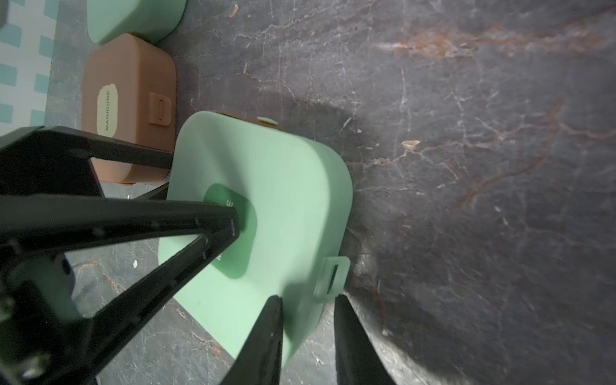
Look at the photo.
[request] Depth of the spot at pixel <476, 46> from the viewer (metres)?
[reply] 0.089
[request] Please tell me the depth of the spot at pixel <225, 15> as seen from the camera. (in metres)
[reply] 0.160
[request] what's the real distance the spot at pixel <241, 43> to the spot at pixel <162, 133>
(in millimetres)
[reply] 91
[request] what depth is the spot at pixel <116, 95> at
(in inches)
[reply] 7.1
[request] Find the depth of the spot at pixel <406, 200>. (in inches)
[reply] 4.1
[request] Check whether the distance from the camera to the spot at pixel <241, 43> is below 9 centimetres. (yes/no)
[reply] no
